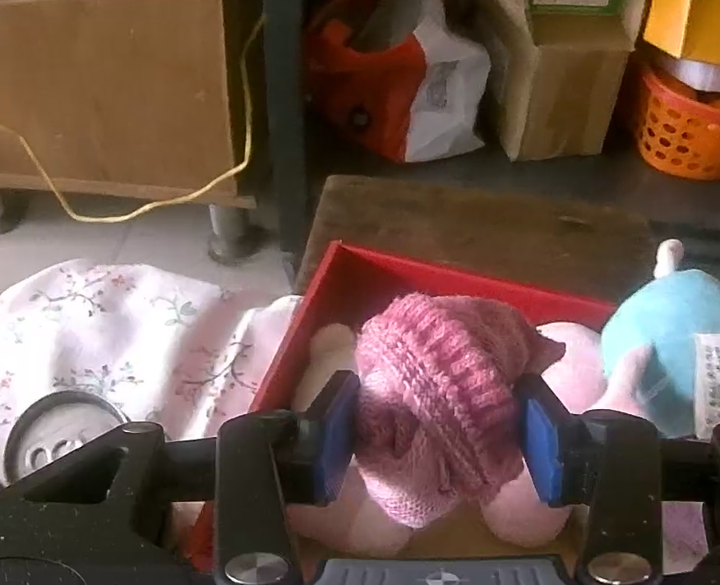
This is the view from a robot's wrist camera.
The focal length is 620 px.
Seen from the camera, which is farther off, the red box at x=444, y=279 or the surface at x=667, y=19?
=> surface at x=667, y=19
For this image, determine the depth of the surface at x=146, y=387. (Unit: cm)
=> 33.6
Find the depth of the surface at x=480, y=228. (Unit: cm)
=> 45.3
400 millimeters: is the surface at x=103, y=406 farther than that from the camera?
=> No
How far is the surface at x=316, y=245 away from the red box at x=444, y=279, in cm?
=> 14.5
